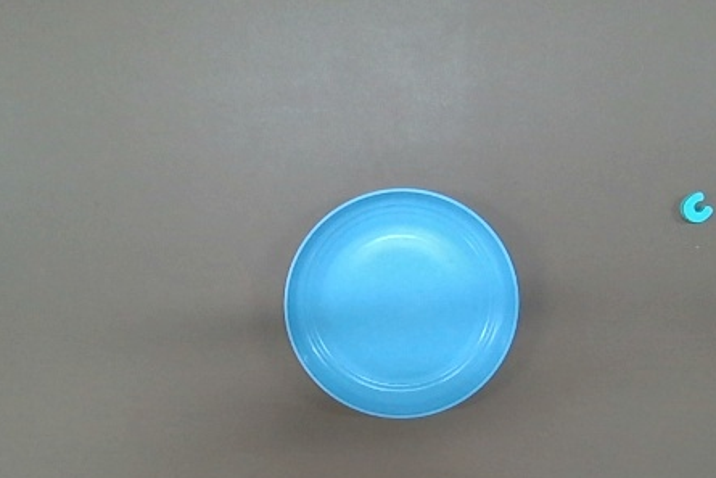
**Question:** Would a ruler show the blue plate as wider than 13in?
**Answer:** Nope

